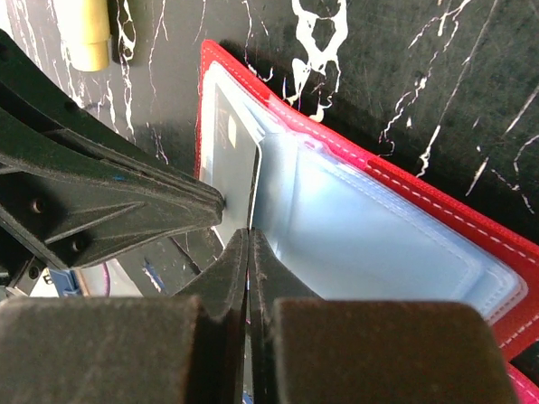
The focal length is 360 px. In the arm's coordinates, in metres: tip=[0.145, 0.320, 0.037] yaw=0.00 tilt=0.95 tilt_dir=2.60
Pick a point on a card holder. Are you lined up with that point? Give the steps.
Card holder: at (341, 214)
Where the gripper would land if lowered vertically: (268, 229)
Error right in the image ≈ 0.034 m
Error up in the image ≈ 0.021 m
Image right, in the arm's axes = (cos(yaw), sin(yaw)) = (cos(0.00), sin(0.00)) = (1.000, 0.000)
Image up, in the arm's axes = (-sin(yaw), cos(yaw)) = (0.000, 1.000)
Move = error right × image right + error up × image up = 0.034 × (1.000, 0.000) + 0.021 × (0.000, 1.000) = (0.034, 0.021) m
Goal = tip + move = (0.145, 0.320) + (0.034, 0.021) = (0.179, 0.341) m
Length of the move = √(0.034² + 0.021²) = 0.040 m
Lined up (within 0.02 m)? 0.040 ≥ 0.02, so no
